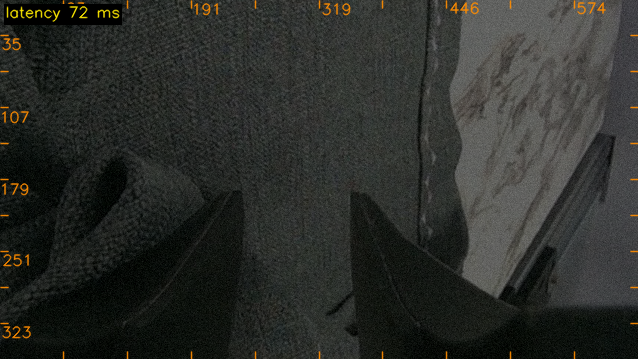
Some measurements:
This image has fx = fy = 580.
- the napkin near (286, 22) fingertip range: 2.0 inches.
